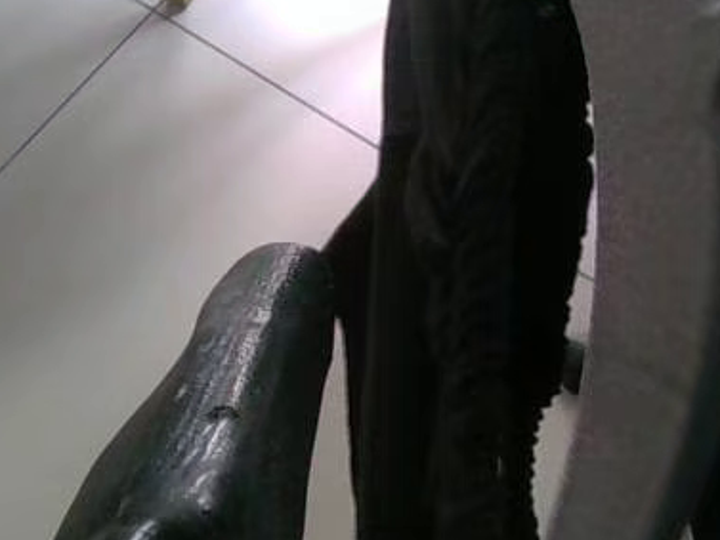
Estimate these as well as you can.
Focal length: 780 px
**How far does the camera sit from the surface at (105, 472), in inches? Reply in plain English.**
The depth of the surface at (105, 472) is 2.6 inches.

**i need the depth for the surface at (84, 52)
Answer in inches. Reply in plain English.**
Along the camera's viewing axis, the surface at (84, 52) is 36.5 inches out.

**Need depth of the surface at (256, 348) from the camera. Answer in inches. Reply in plain English.**
The surface at (256, 348) appears at a camera distance of 3.0 inches.

